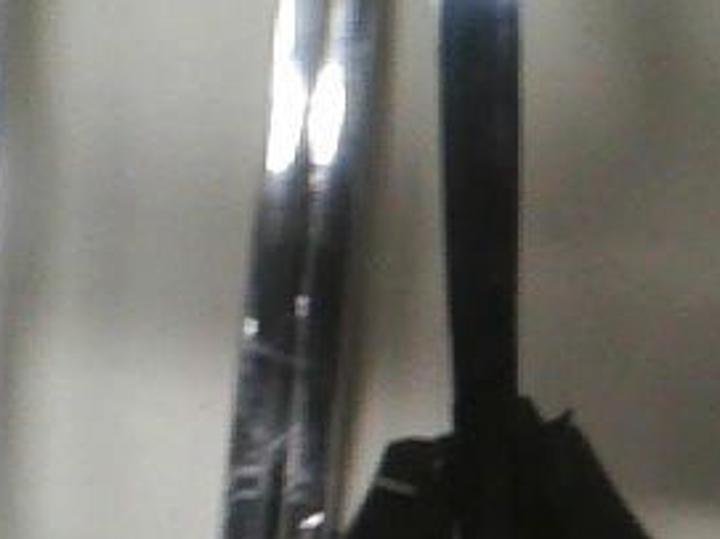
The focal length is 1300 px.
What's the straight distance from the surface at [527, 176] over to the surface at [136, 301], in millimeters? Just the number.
47
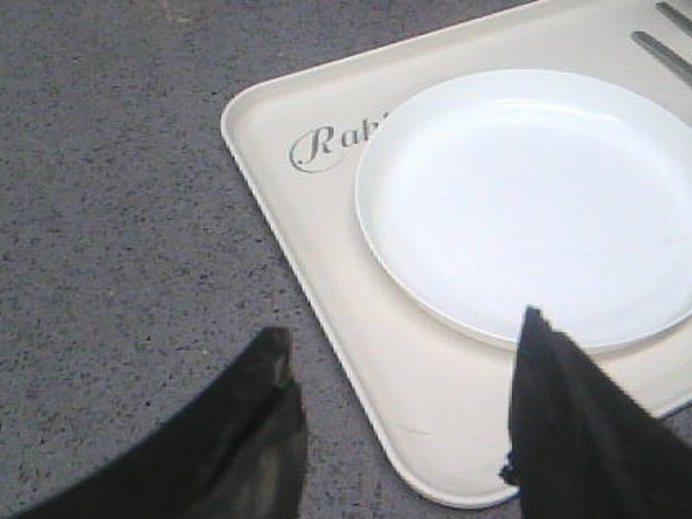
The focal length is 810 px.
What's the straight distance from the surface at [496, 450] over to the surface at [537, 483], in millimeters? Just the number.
221
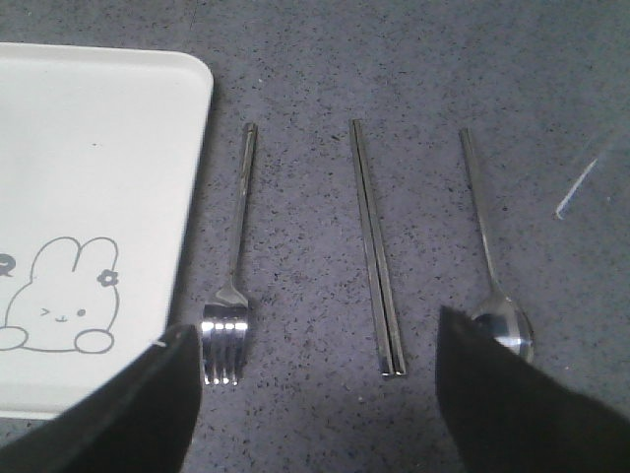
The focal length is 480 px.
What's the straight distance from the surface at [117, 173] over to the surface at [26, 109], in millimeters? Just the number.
94
